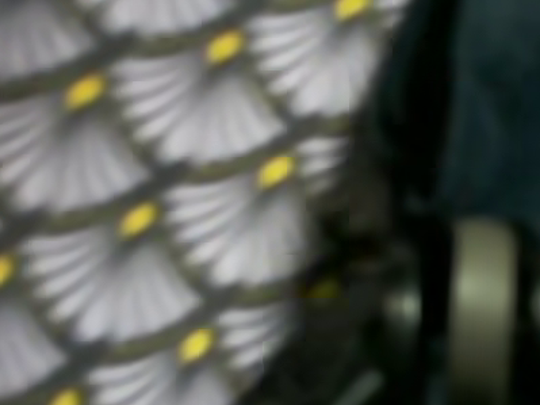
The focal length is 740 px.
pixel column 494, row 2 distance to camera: 15 cm.
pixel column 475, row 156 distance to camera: 15 cm.
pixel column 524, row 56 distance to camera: 15 cm.
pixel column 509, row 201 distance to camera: 15 cm.
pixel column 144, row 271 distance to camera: 15 cm.
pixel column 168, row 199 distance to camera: 15 cm.
